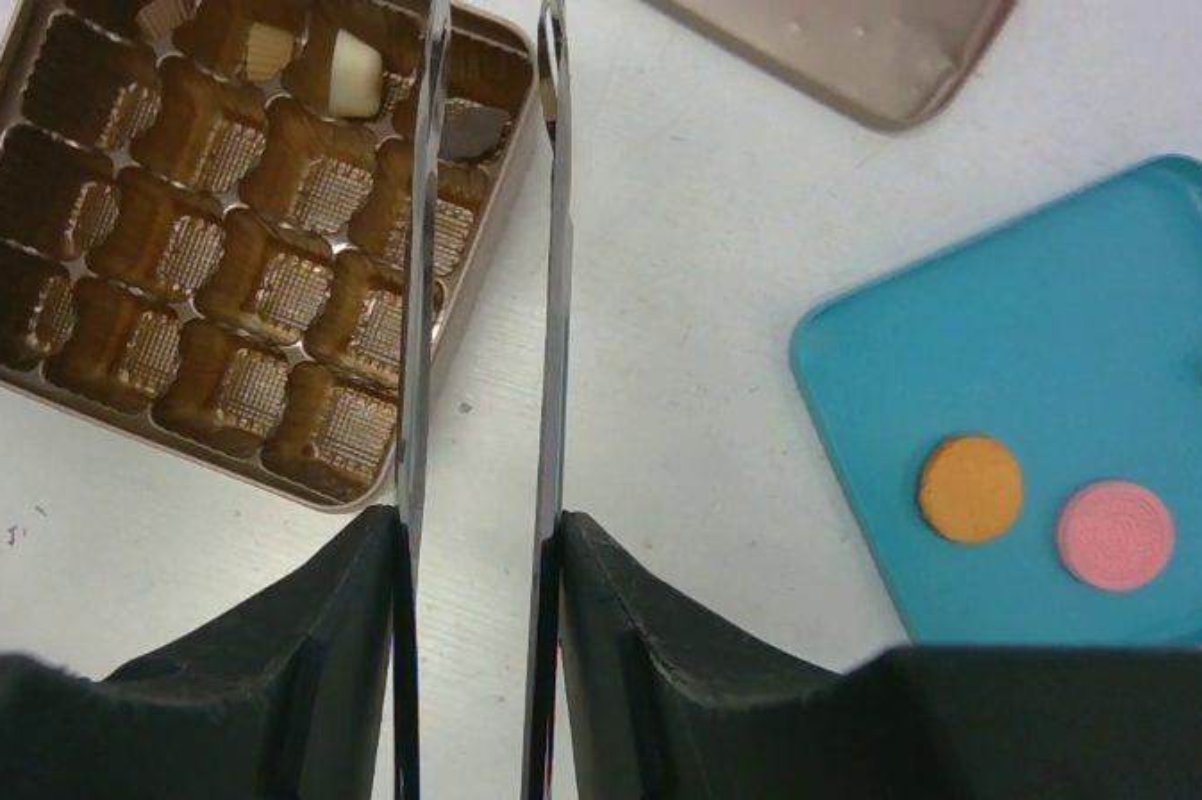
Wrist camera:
The orange round cookie located at (970, 477) lies at roughly 31.0 centimeters from the camera.
The photo places the pink cookie located at (1111, 522) at a depth of 31.0 centimeters.
The orange round cookie located at (970, 477) measures 4.1 centimeters across.
